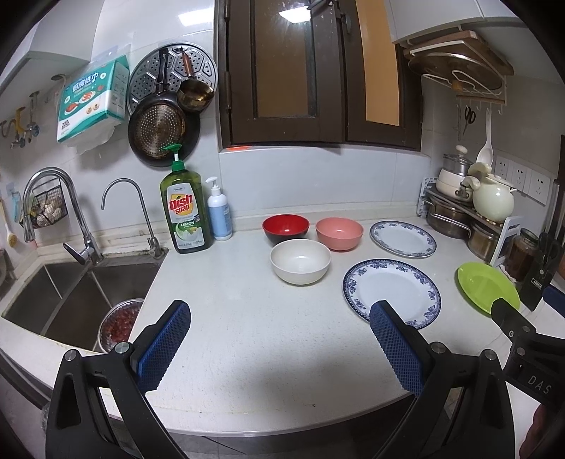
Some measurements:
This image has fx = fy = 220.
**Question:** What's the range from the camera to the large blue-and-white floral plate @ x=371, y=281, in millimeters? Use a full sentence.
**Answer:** The distance between the lens and the large blue-and-white floral plate @ x=371, y=281 is 418 mm.

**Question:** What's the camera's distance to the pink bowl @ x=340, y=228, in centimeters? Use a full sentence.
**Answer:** The range from the camera to the pink bowl @ x=340, y=228 is 57.8 cm.

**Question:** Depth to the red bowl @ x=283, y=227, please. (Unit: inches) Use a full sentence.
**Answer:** The red bowl @ x=283, y=227 sits 22.9 in from the camera.

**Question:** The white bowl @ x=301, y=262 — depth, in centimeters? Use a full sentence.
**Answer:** From where the picture was taken, the white bowl @ x=301, y=262 is about 48.1 cm away.

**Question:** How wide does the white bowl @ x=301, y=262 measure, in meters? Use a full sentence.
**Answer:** The white bowl @ x=301, y=262 has a width of 0.120 m.

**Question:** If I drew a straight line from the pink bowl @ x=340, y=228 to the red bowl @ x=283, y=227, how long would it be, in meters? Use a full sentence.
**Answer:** The segment joining the pink bowl @ x=340, y=228 and the red bowl @ x=283, y=227 has a length of 0.156 m.

